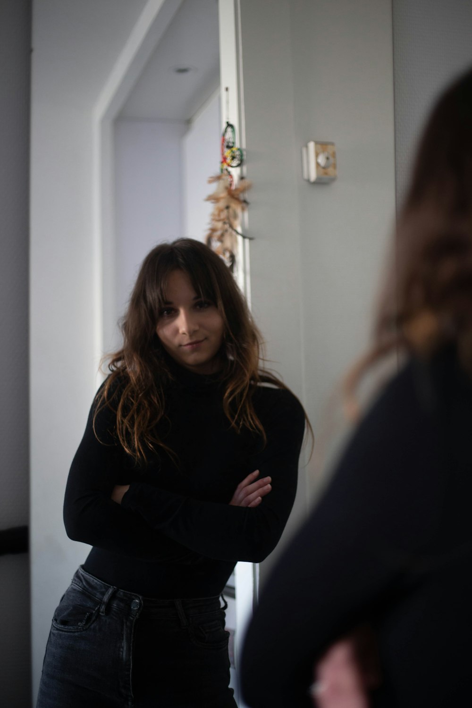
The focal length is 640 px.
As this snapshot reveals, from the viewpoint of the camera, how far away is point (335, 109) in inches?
72.0

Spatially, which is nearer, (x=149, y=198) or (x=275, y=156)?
(x=275, y=156)

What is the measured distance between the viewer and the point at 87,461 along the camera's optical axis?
1461mm

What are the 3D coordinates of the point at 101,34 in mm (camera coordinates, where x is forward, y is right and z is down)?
(2529, -530, -1257)

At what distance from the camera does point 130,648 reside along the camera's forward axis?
134 centimetres

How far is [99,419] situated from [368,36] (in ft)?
4.36

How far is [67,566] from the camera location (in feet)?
8.33

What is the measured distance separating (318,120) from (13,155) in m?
1.39

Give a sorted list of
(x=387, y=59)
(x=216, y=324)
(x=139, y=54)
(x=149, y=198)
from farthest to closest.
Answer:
1. (x=149, y=198)
2. (x=139, y=54)
3. (x=387, y=59)
4. (x=216, y=324)

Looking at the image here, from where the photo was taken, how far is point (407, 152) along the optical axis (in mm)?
1939

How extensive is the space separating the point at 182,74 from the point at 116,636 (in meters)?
2.31

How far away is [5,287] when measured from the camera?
8.49ft

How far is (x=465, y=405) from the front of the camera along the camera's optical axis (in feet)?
1.66

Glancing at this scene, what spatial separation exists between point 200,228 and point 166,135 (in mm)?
587

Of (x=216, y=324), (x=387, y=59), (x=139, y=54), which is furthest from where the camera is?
(x=139, y=54)

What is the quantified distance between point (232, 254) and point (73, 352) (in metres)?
1.20

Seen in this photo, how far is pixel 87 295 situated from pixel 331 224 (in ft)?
4.52

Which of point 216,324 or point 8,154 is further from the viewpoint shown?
point 8,154

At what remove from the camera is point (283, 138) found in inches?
70.0

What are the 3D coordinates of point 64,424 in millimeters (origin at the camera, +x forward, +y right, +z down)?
(2635, -704, 287)

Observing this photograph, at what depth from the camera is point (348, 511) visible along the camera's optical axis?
0.53m

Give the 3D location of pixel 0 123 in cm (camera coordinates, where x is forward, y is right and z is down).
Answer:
(259, -95, -93)

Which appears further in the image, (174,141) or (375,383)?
(174,141)
